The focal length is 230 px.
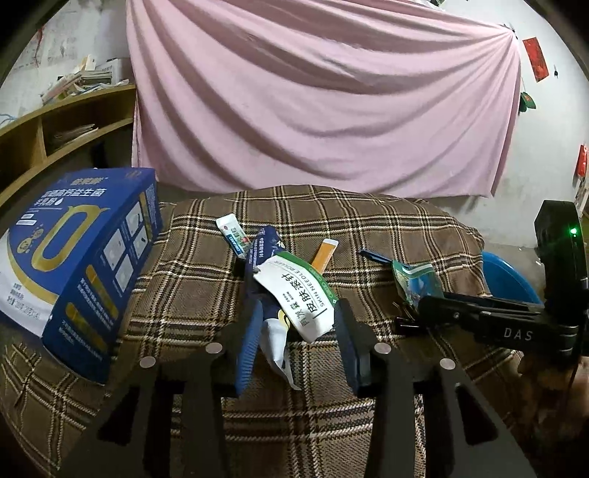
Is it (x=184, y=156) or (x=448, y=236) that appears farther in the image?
(x=184, y=156)

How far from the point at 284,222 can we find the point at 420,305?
0.17m

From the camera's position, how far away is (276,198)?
290 millimetres

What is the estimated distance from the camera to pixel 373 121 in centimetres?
75.2

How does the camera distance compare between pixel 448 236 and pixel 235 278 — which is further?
pixel 448 236

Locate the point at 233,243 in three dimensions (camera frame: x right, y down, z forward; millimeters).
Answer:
(-63, -5, 225)

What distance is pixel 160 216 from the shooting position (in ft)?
0.71

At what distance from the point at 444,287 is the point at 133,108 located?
100.2 cm

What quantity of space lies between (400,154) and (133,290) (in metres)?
0.98

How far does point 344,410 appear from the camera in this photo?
10.6 centimetres

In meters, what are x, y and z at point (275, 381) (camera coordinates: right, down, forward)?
(-0.013, 0.082, 0.121)

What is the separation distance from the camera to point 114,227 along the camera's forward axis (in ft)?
0.41

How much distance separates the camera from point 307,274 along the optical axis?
156 mm

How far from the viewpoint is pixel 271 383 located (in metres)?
0.12

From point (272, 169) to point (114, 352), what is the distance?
2.573 ft

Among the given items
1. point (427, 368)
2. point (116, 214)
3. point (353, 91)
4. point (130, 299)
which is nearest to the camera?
point (427, 368)

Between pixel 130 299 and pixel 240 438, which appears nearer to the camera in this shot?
pixel 240 438

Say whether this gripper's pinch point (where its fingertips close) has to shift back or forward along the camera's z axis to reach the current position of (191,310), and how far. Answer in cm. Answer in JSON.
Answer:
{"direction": "forward", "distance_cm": 2.2}

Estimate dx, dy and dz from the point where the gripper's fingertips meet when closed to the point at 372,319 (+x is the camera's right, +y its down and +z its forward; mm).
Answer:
(63, 24, 41)

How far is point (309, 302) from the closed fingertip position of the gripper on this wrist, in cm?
1.6

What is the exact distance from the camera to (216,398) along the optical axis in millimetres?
55

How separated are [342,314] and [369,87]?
2.918 feet

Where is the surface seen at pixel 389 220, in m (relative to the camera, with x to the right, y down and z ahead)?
(0.113, -0.032, 0.254)

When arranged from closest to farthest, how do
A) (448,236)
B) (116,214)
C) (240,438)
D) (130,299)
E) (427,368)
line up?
(427,368), (240,438), (116,214), (130,299), (448,236)

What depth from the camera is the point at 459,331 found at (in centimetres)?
15.8

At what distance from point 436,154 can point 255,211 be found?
0.95m

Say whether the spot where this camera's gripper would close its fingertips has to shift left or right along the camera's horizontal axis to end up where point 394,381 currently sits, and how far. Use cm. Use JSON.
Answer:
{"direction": "right", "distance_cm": 3.2}
